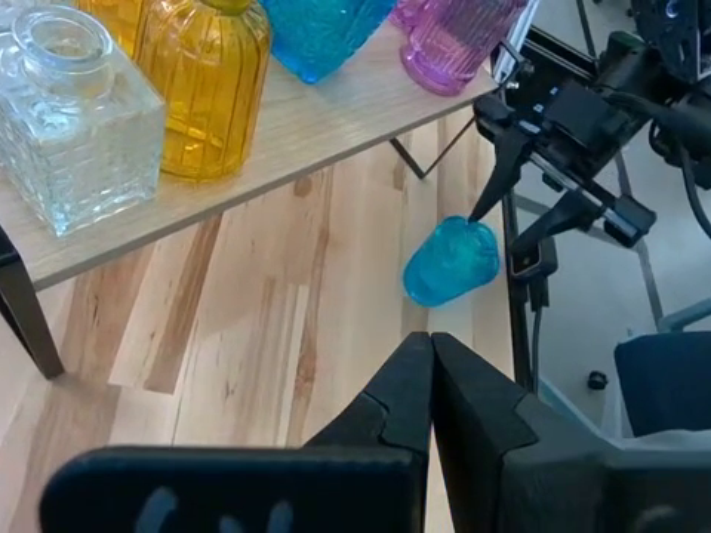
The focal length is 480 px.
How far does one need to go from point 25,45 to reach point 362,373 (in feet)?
1.060

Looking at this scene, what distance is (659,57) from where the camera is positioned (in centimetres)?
36.4

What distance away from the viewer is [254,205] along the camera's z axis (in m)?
0.454

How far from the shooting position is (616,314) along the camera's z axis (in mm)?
2001

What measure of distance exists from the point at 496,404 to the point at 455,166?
55.9 centimetres

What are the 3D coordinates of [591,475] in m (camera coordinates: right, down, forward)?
(0.020, 0.017, 0.038)

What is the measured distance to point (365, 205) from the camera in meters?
0.507

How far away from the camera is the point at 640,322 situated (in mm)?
2041

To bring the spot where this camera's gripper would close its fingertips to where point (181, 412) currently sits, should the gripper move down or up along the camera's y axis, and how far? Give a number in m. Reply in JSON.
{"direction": "down", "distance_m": 0.085}

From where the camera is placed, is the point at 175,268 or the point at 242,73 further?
the point at 175,268

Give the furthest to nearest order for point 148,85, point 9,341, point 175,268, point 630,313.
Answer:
point 630,313
point 175,268
point 9,341
point 148,85

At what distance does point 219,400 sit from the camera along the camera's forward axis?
0.368 metres

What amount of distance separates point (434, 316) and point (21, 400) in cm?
33.6

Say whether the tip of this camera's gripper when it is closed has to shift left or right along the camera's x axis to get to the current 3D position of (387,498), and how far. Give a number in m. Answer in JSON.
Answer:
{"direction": "left", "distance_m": 0.016}

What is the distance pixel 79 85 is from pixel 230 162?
0.290 ft

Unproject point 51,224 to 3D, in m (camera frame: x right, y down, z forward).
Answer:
(-0.136, -0.019, 0.224)

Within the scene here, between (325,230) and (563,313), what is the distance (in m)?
1.663

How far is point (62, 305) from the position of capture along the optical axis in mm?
355

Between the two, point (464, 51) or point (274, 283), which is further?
point (274, 283)

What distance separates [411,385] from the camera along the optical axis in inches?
3.00

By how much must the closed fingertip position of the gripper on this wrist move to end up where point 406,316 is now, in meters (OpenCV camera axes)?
(0.032, 0.028, 0.357)

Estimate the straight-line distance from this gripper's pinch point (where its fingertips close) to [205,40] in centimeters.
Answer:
17.1

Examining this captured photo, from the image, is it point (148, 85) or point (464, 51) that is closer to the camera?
point (148, 85)

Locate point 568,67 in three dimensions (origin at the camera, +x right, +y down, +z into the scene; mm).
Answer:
(369, -347, 807)

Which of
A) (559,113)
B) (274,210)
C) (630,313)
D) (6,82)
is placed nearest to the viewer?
(6,82)

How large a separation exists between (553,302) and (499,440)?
1979 millimetres

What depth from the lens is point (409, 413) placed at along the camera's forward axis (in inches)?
2.62
